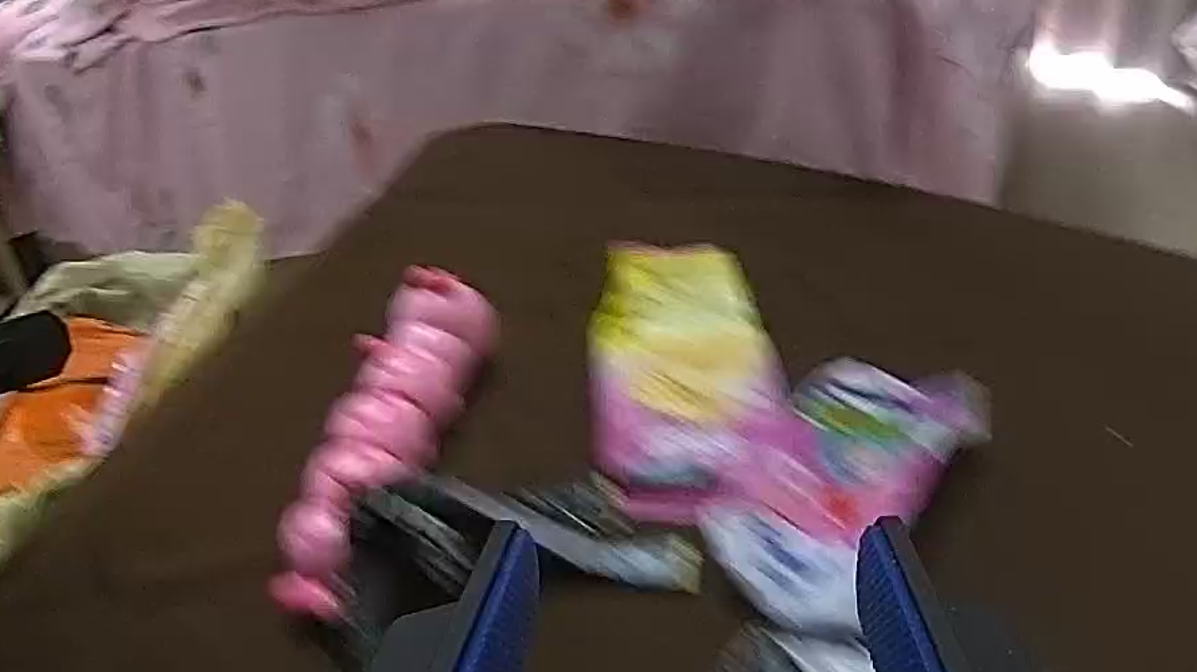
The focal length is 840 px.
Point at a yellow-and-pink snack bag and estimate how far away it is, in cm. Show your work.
Location: (682, 374)
Edge pixels: (591, 385), (782, 385)
Apparent size = 782 - 591 = 191 px
True size ≈ 6.8 cm
Distance = focal length × true size / apparent size = 840 × 6.8 / 191 = 29.9 cm
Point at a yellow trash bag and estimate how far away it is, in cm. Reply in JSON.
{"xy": [23, 428], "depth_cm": 33.7}
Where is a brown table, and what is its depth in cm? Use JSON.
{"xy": [1166, 347], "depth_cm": 33.7}
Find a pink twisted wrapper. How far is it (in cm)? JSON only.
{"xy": [393, 428], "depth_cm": 26.3}
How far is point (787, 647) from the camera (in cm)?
17.4
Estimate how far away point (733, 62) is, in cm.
52.1
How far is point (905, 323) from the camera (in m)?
0.35
